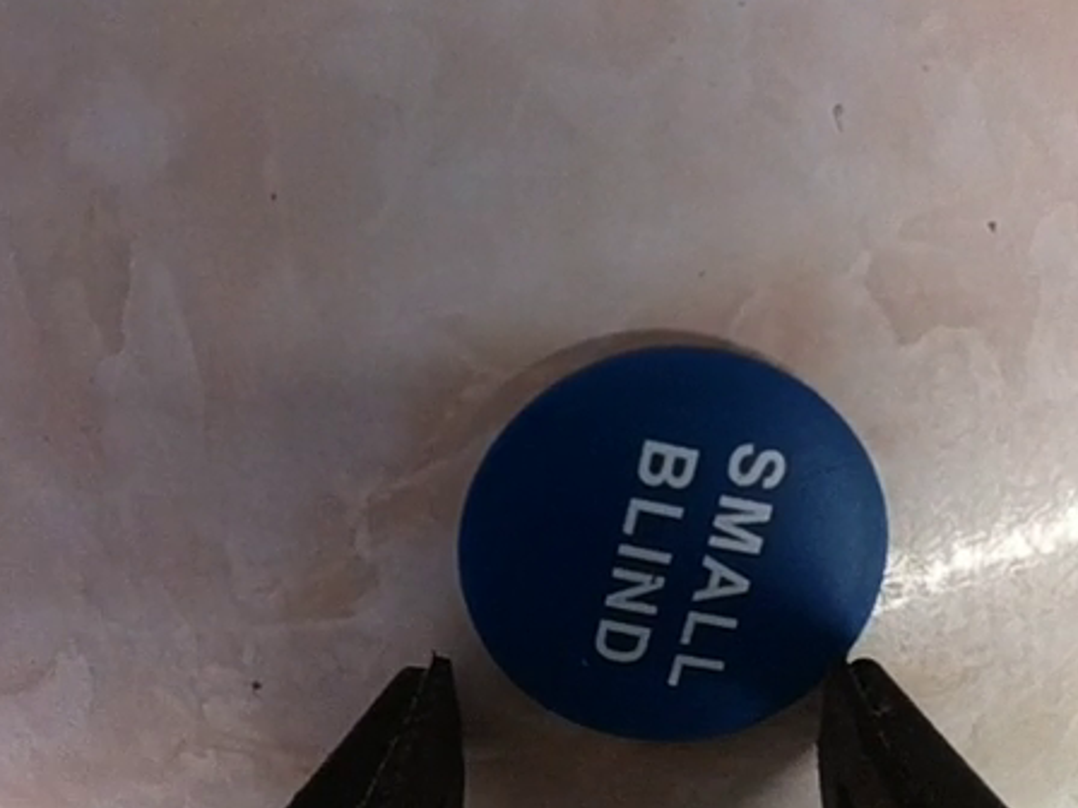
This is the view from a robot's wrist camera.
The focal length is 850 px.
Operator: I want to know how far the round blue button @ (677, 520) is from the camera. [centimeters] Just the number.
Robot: 9.1
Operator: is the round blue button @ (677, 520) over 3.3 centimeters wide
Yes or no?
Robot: Yes
